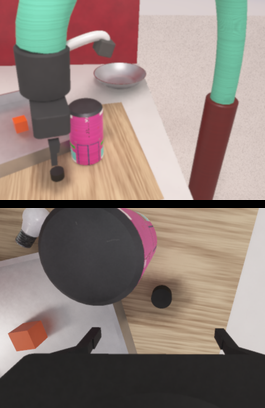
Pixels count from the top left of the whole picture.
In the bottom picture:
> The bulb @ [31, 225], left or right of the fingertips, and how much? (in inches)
left: 5 in
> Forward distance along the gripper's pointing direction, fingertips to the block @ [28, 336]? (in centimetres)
7 cm
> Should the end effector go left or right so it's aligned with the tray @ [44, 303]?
left
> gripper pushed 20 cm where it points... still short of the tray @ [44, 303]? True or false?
false
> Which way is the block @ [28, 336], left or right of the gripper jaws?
left
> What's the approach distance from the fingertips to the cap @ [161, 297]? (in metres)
0.07 m
